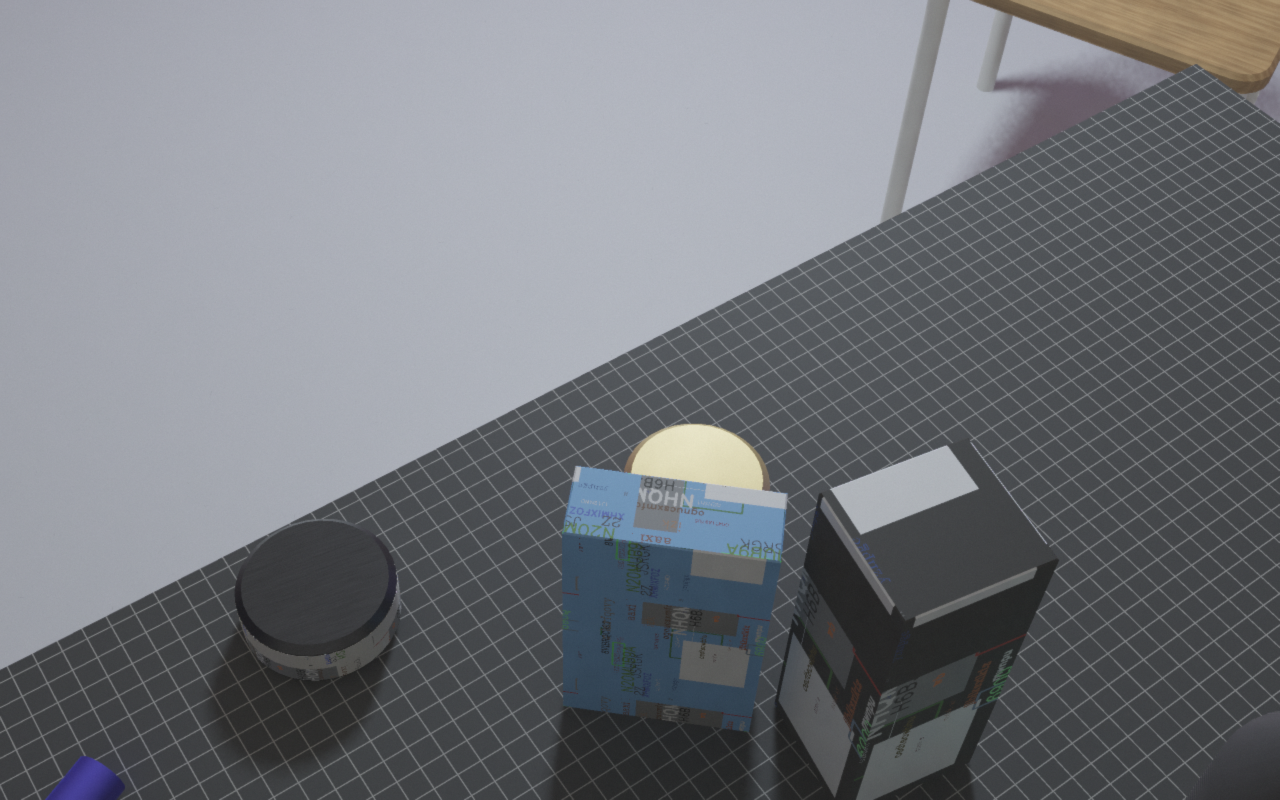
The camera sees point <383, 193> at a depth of two thousand two hundred ninety-eight millimetres.
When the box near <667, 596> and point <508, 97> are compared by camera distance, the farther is point <508, 97>.
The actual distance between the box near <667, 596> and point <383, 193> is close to one thousand six hundred seventy-six millimetres.
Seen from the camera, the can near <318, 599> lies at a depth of eight hundred ten millimetres.
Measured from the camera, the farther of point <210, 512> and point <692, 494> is point <210, 512>.
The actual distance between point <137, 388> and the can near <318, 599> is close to one thousand three hundred forty millimetres.
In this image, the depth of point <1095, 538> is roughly eight hundred ninety-four millimetres.
